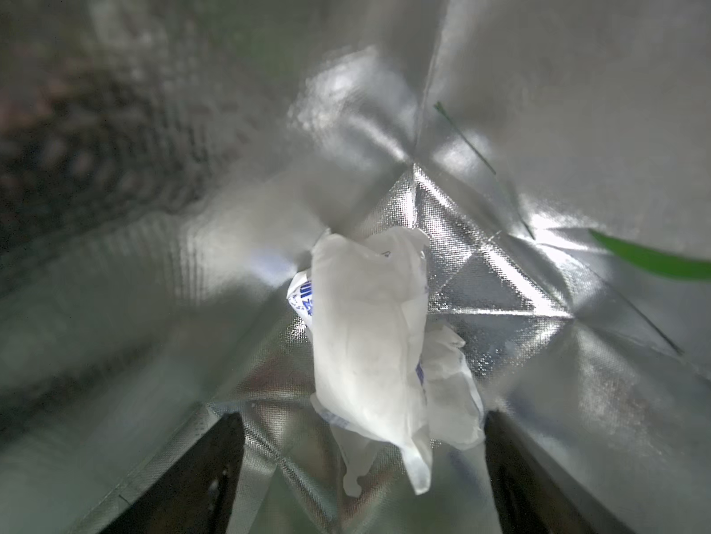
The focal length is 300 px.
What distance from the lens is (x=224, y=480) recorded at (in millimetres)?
98

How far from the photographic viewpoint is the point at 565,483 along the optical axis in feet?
0.245

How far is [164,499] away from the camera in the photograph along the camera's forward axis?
0.073 m

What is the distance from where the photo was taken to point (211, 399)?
24.7 cm

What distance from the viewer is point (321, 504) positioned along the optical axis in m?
0.240

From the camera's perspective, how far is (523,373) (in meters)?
0.217

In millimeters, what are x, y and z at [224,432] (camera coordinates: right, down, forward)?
(-42, 49, 97)

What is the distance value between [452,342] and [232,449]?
16.3 cm

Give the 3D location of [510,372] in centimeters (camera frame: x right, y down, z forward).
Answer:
(11.3, 7.1, 21.8)

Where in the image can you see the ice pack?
(367, 341)

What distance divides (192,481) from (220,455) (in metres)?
0.014

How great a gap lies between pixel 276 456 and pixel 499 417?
0.669 feet

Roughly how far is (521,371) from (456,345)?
0.050 m

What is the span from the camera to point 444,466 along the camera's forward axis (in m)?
0.227

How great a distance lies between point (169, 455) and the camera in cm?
24.5
